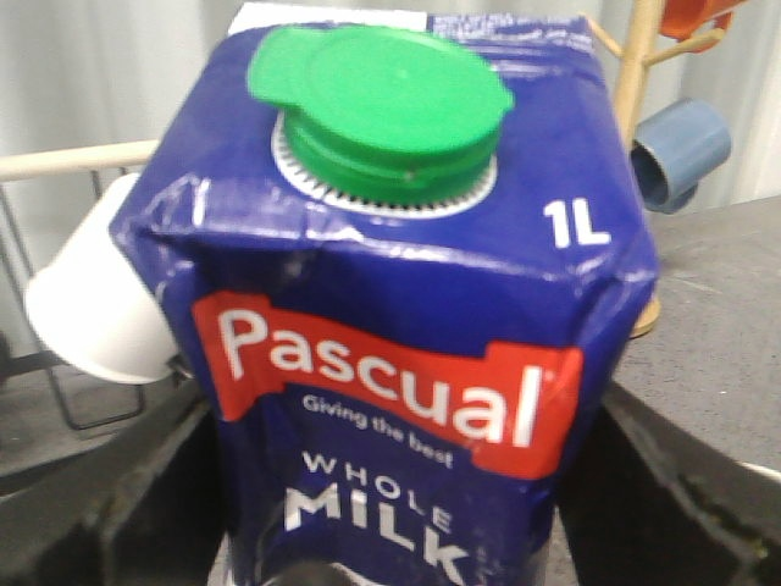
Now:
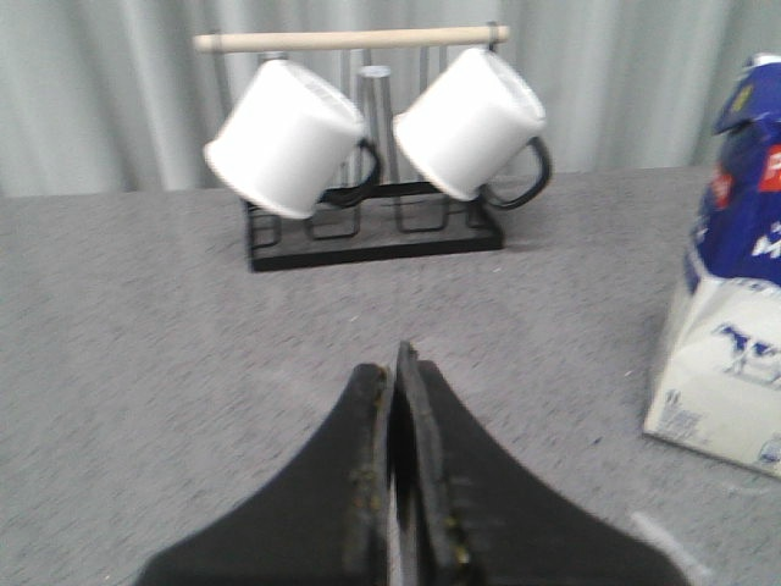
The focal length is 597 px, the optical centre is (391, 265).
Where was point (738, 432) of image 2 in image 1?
out of view
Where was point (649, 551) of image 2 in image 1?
on the gripper
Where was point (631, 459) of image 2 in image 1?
out of view
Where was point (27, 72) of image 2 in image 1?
out of view
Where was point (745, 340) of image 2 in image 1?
out of view
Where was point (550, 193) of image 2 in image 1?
hidden
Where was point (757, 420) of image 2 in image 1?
out of view
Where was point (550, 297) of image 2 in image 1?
hidden
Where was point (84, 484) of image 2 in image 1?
out of view
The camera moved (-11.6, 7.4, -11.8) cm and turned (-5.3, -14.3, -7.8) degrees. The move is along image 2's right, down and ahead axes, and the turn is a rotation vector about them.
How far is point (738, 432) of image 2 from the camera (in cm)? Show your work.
In image 1: out of view, so can't triangulate
Depth by eye ≈ 32.4 cm
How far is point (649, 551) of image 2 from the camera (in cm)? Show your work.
In image 1: it moves with the camera, so can't triangulate
Depth by eye ≈ 6.1 cm
